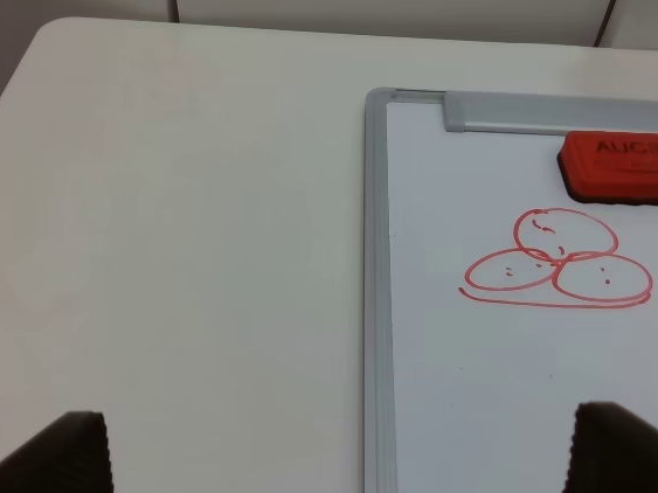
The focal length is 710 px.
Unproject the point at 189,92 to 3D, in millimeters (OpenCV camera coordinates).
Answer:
(-115, -127, 586)

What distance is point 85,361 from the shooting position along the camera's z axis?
0.42 meters

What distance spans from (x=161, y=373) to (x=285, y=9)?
1.254 ft

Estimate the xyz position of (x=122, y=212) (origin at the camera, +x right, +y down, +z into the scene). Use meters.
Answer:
(-0.144, -0.024, 0.495)

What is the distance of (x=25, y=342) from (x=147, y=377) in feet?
0.26

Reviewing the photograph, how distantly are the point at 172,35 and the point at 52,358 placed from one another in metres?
0.34

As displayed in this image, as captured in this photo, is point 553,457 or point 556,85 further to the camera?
point 556,85

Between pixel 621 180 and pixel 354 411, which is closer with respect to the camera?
pixel 354 411

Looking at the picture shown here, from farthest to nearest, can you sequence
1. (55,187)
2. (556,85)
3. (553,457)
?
1. (556,85)
2. (55,187)
3. (553,457)

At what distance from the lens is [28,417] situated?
1.281ft

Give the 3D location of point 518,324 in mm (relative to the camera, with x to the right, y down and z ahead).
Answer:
(118, 49, 448)

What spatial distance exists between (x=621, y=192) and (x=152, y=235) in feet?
1.08

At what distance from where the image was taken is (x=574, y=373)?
0.43 m

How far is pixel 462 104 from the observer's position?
586 mm

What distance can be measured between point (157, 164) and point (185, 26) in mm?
185

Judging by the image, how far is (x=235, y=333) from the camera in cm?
43.3

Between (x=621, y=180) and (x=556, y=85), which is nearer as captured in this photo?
(x=621, y=180)

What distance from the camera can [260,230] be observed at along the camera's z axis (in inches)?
19.26

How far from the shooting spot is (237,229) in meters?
0.49

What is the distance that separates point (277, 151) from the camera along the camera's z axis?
543 millimetres

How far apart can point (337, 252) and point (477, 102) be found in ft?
0.66

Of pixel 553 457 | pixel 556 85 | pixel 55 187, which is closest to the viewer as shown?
pixel 553 457

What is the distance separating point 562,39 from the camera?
2.206 feet
